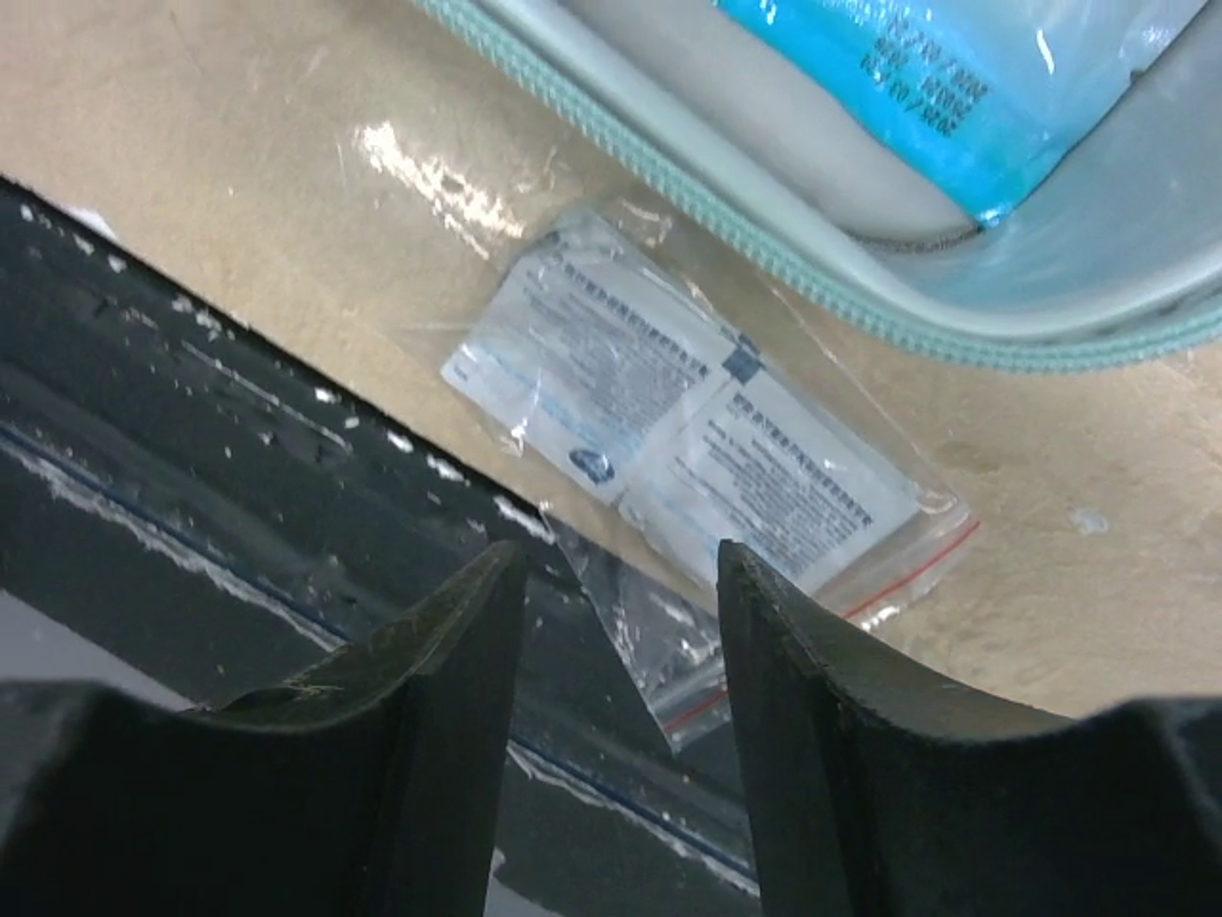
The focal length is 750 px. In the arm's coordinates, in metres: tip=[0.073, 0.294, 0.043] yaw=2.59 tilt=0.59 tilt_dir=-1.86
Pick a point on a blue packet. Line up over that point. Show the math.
Blue packet: at (978, 90)
Going straight down, the gripper lands at: (641, 512)
Gap right in the image ≈ 0.059 m
Gap up in the image ≈ 0.085 m
Image right, in the arm's axes = (cos(yaw), sin(yaw)) = (cos(2.59), sin(2.59)) = (-0.852, 0.524)
Image up, in the arm's axes = (-sin(yaw), cos(yaw)) = (-0.524, -0.852)
Move = gap right × image right + gap up × image up = 0.059 × (-0.852, 0.524) + 0.085 × (-0.524, -0.852) = (-0.095, -0.042) m
Goal = tip + move = (0.073, 0.294) + (-0.095, -0.042) = (-0.022, 0.252) m
Distance to move = √((-0.095)² + (-0.042)²) = 0.104 m
Lined up before the move (within 0.02 m)? 0.104 ≥ 0.02, so no
